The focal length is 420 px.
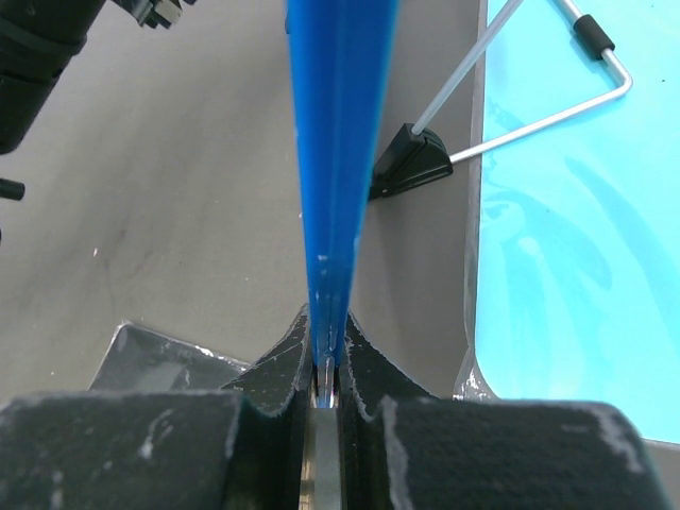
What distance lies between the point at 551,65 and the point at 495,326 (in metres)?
0.16

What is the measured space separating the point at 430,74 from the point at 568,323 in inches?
6.84

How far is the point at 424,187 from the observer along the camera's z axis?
242 mm

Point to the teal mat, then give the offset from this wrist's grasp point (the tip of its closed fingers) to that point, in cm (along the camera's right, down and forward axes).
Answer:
(574, 233), offset (12.0, -3.3, 5.7)

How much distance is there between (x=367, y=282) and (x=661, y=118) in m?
0.17

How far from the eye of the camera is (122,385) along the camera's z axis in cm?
26.0

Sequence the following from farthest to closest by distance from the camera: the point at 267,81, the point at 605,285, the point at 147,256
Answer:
the point at 267,81 → the point at 147,256 → the point at 605,285

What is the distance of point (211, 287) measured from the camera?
0.27 metres

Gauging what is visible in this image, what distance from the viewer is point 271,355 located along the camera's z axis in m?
0.10

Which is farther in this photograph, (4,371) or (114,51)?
(114,51)

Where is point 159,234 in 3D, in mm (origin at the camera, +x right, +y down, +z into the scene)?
(-129, -17, 297)

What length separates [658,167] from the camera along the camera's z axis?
0.666 feet

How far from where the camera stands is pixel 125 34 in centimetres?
40.3

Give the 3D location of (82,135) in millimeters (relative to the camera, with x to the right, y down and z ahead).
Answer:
(-231, -110, 369)

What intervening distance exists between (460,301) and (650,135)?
0.13m

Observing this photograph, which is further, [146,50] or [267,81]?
[146,50]

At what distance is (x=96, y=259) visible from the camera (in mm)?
309

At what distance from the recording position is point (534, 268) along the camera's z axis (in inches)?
8.12
